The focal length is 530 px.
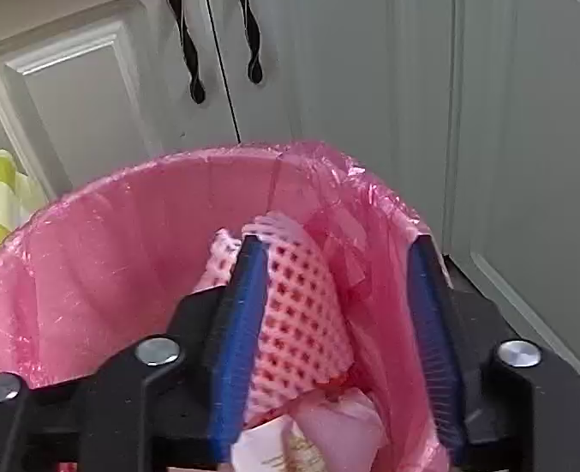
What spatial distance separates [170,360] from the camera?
0.087 m

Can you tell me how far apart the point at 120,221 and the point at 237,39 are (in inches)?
11.06

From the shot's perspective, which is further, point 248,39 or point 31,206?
point 248,39

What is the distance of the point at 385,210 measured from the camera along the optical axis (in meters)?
0.244

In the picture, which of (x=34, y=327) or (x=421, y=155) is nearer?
(x=34, y=327)

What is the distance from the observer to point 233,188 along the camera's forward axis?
0.303 m

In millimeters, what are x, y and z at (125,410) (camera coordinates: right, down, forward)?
(-25, 28, 76)

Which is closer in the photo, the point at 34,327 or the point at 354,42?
the point at 34,327

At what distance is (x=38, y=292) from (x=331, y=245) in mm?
170

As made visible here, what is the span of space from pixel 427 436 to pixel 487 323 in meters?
0.093

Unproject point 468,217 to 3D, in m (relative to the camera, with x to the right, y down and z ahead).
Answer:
(0.279, -0.023, 0.801)

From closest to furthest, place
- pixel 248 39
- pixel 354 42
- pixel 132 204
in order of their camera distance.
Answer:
pixel 132 204, pixel 248 39, pixel 354 42

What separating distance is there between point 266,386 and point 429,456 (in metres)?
0.122

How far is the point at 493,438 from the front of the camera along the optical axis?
0.072 metres

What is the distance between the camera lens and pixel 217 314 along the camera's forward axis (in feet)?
0.335

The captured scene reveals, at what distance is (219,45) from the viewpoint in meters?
0.507

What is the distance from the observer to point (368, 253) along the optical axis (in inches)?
10.75

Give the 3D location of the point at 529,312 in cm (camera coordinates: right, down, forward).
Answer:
(35.6, 12.9, 73.9)

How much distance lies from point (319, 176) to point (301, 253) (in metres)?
0.041

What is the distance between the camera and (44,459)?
7.9cm

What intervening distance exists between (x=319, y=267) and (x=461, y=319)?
0.618 ft

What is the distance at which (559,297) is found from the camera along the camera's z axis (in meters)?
0.645

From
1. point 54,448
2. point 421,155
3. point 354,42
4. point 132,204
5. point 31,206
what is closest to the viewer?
point 54,448
